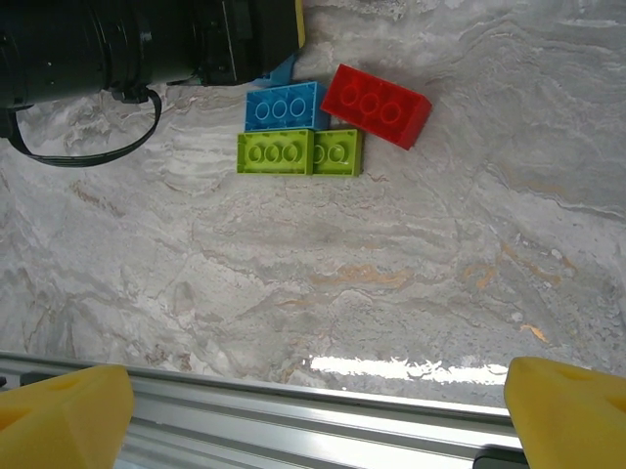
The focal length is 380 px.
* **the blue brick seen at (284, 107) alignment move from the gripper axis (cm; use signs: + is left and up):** (2, 4)
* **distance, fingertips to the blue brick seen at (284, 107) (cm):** 23
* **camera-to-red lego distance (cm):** 23
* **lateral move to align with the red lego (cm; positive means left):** -5
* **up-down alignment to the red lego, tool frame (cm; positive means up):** 4
